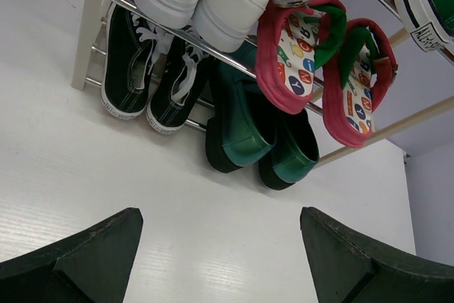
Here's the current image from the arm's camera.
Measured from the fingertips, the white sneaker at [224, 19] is 26.2 cm away.
